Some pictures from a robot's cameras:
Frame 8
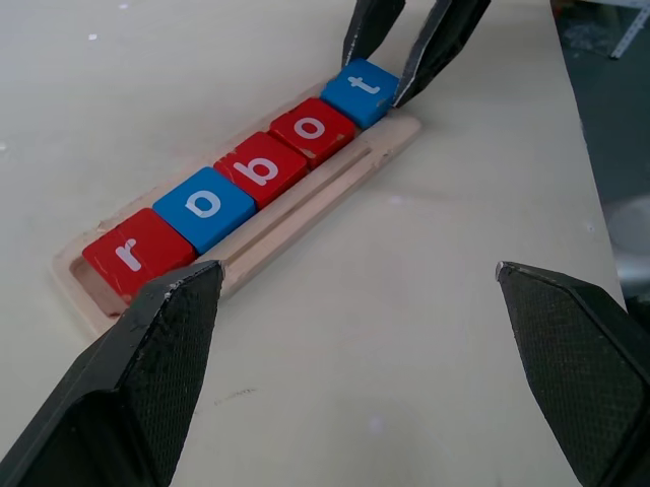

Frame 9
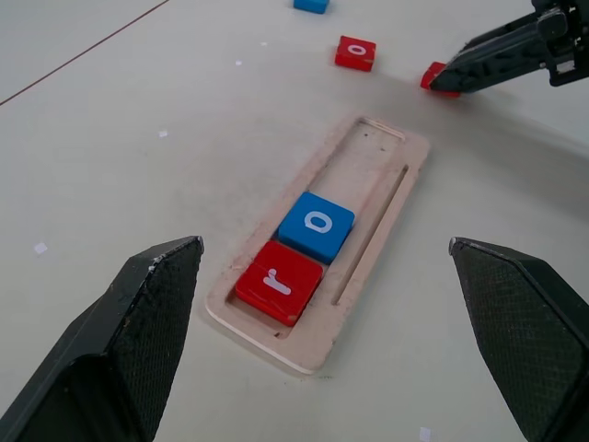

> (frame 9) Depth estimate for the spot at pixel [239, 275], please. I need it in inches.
6.5 in
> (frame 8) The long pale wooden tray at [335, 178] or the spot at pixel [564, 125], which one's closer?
the long pale wooden tray at [335, 178]
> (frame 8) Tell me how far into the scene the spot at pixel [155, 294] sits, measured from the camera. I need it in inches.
2.9 in
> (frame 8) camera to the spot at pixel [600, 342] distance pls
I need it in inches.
2.5 in
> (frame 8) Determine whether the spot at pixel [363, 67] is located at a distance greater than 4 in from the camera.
yep
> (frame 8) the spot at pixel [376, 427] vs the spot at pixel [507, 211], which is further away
the spot at pixel [507, 211]
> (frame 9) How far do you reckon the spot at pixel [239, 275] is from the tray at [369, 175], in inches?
3.9 in
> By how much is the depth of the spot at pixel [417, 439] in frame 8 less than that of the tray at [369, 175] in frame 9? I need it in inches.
3.5 in
